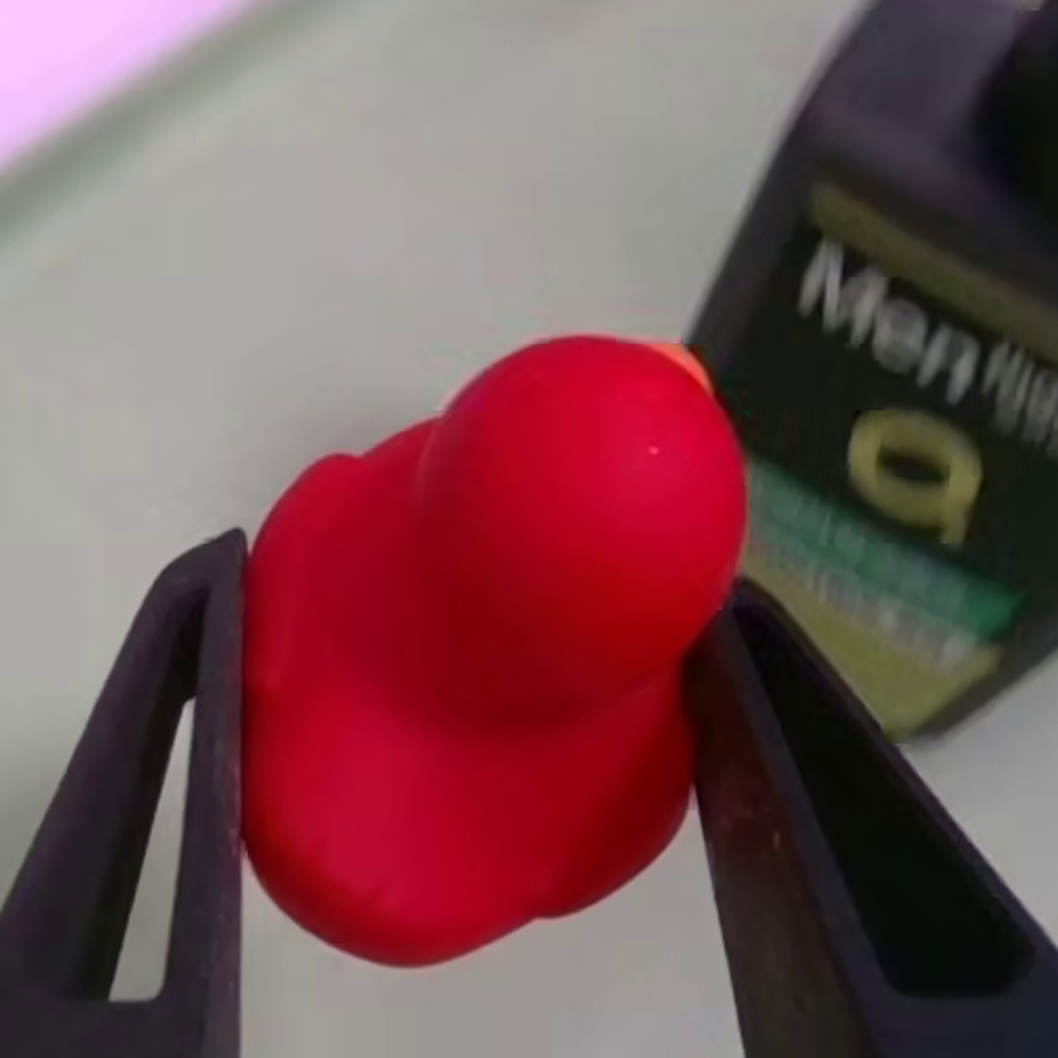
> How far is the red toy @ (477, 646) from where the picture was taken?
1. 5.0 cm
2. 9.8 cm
2
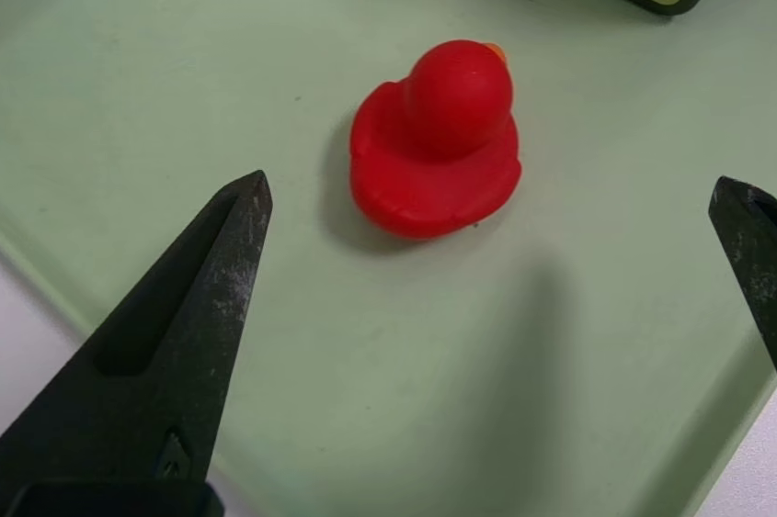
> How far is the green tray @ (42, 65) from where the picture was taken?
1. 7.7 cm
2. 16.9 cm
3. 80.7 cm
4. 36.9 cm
2
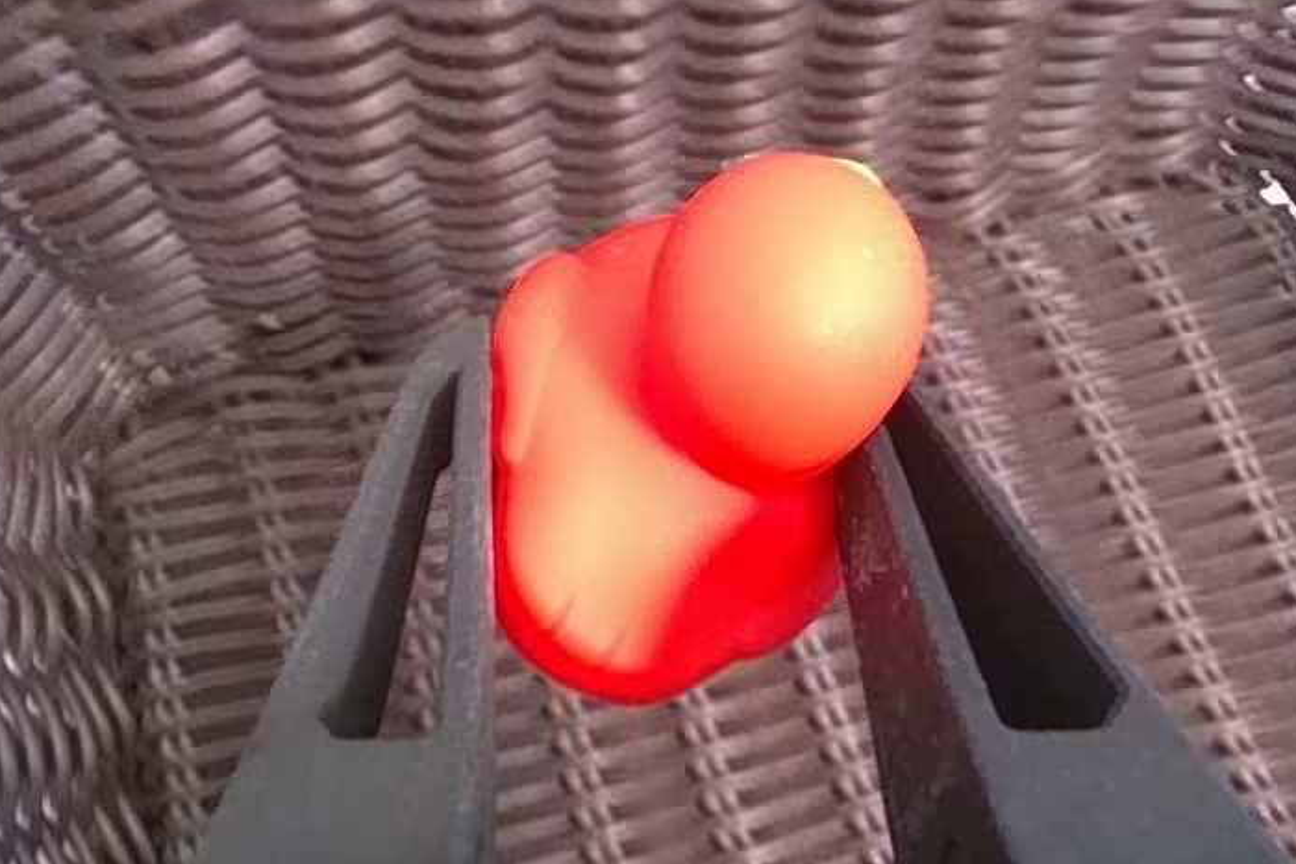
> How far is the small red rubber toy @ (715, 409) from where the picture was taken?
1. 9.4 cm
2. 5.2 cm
1
